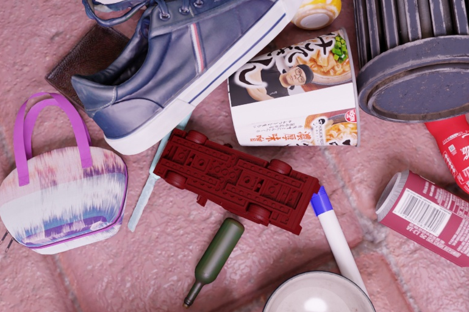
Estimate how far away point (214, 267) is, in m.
0.580
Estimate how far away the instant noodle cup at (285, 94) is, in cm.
58.5
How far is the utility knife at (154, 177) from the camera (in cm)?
62.0
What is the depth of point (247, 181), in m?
0.555
